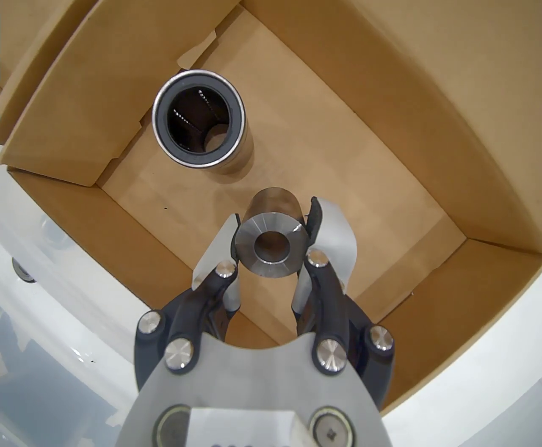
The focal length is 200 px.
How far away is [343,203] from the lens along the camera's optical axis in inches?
6.94

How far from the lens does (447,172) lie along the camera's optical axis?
135 mm

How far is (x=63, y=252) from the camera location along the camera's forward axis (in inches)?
7.72

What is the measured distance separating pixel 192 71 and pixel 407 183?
18.4cm

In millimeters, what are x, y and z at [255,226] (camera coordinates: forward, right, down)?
(101, -5, 7)

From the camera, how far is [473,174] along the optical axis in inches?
4.65

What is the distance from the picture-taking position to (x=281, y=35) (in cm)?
15.2

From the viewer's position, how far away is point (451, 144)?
11.5 cm

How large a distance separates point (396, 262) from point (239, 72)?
0.217 m

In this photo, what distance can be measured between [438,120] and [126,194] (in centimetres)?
24.3

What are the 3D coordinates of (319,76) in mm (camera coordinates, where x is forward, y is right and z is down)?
(159, 45, -110)

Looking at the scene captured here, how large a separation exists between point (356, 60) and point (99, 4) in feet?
0.504

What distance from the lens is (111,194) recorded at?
18.4 centimetres

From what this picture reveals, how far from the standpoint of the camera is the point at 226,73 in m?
0.163

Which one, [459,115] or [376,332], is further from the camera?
[459,115]

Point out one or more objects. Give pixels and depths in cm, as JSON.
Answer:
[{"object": "larger linear bearing", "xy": [199, 123], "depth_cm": 14.4}, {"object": "smooth metal bushing", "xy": [272, 250], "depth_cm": 10.5}]

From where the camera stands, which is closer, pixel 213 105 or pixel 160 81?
pixel 213 105

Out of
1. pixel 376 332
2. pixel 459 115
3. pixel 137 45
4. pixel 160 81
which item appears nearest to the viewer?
pixel 376 332
